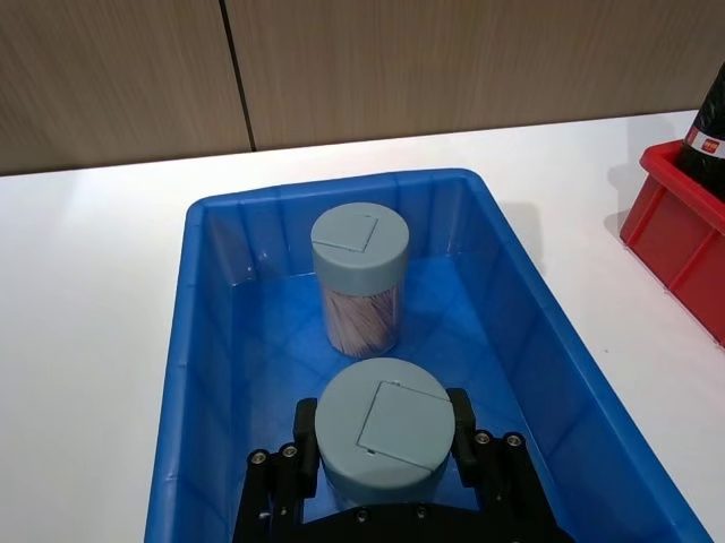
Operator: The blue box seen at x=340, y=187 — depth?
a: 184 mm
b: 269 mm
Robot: b
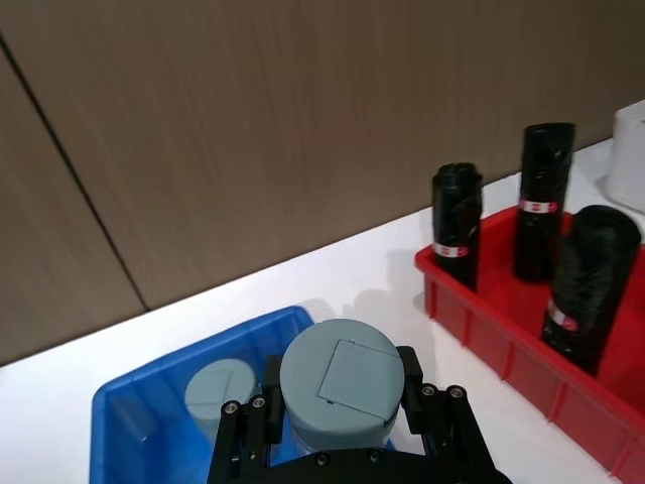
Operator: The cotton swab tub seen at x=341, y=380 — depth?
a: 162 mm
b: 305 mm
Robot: a
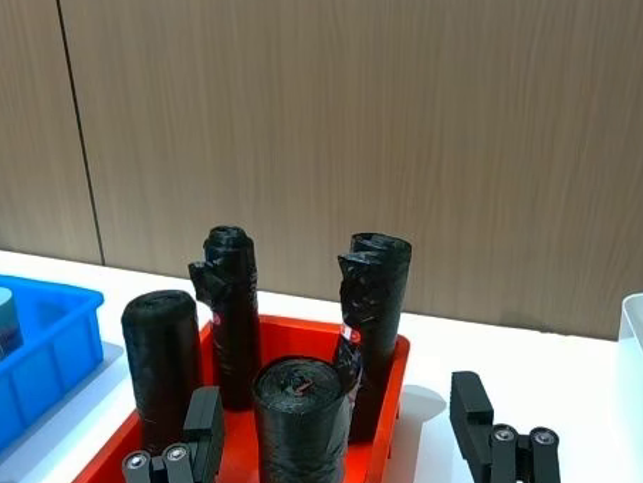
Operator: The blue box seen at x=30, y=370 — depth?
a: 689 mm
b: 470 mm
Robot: b
